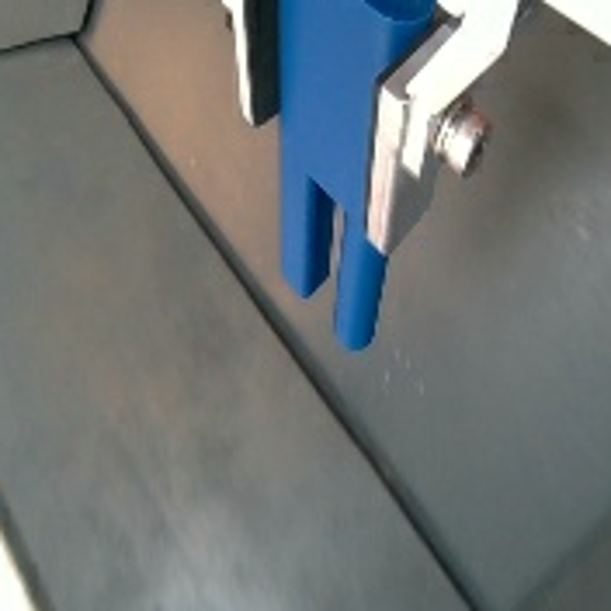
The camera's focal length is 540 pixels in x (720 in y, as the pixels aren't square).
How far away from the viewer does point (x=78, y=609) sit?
approximately 35 centimeters
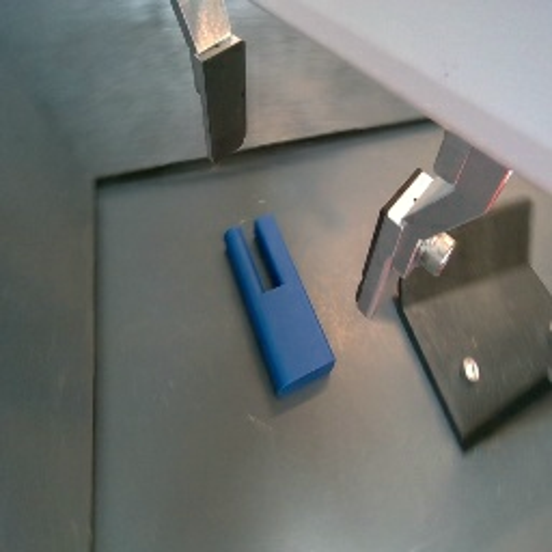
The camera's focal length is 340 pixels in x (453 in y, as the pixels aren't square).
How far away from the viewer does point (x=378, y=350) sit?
approximately 23 centimeters
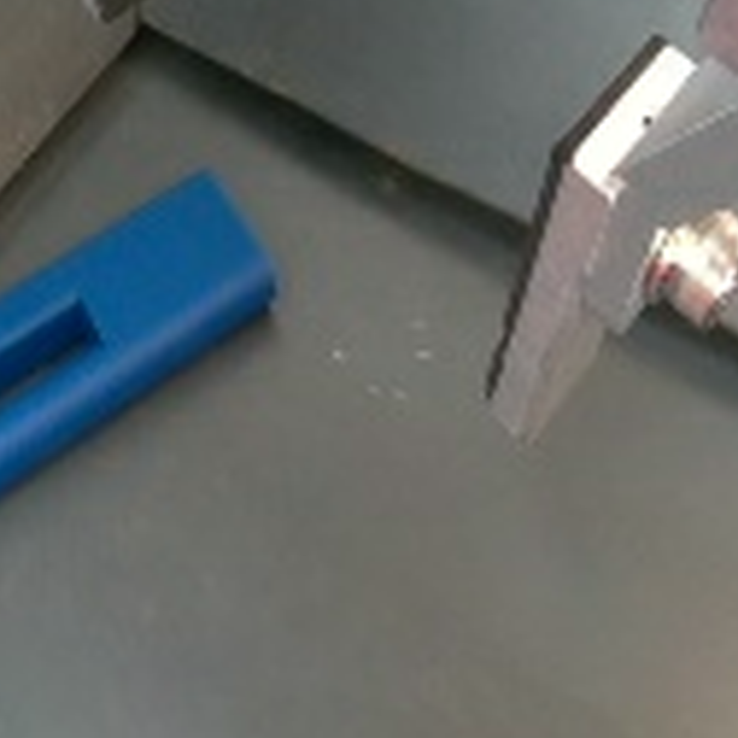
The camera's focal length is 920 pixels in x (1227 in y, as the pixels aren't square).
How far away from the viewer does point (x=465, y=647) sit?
approximately 23 centimeters
